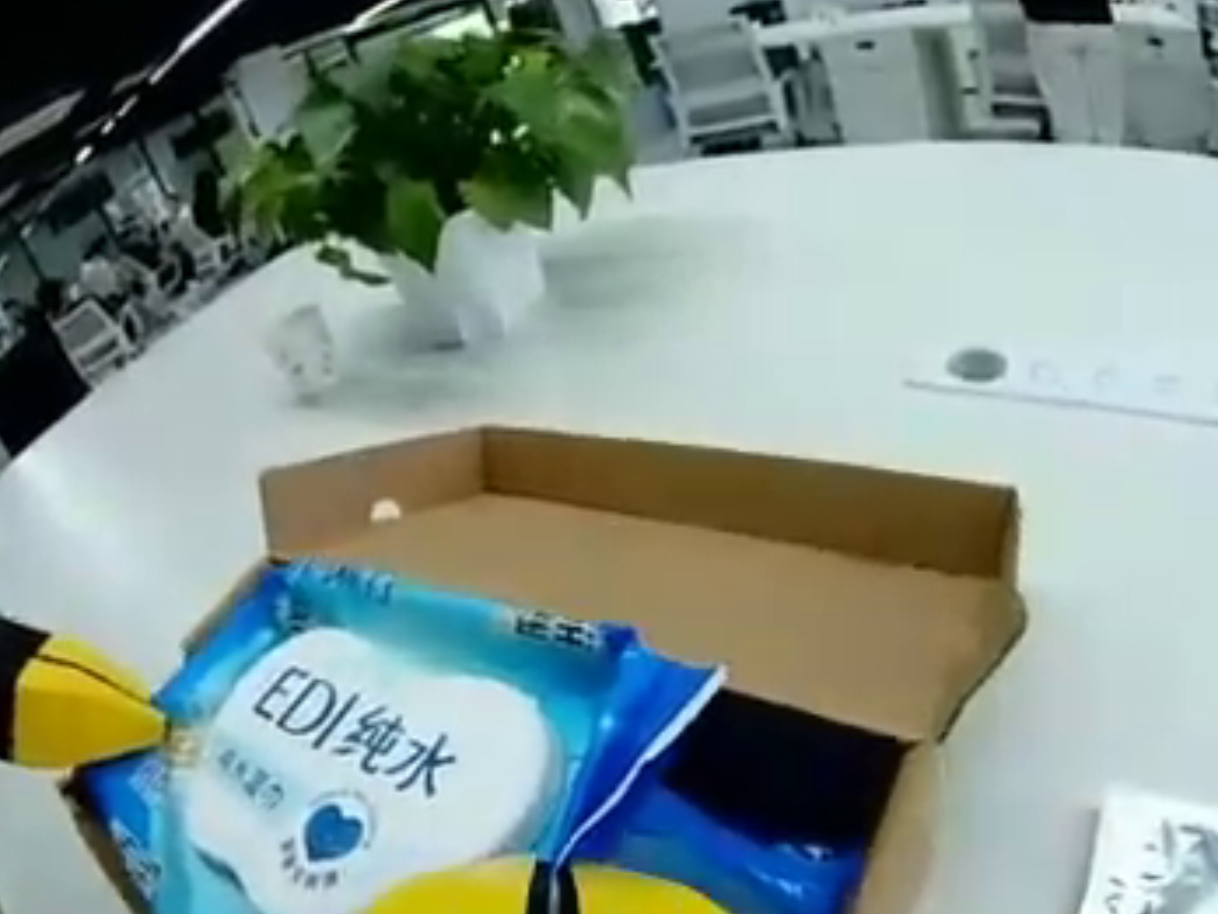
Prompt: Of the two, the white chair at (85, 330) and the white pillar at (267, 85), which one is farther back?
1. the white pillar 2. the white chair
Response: 1.

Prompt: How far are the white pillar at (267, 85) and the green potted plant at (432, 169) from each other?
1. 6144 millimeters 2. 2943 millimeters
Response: 1.

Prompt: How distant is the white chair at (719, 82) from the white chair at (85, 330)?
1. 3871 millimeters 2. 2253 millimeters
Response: 1.

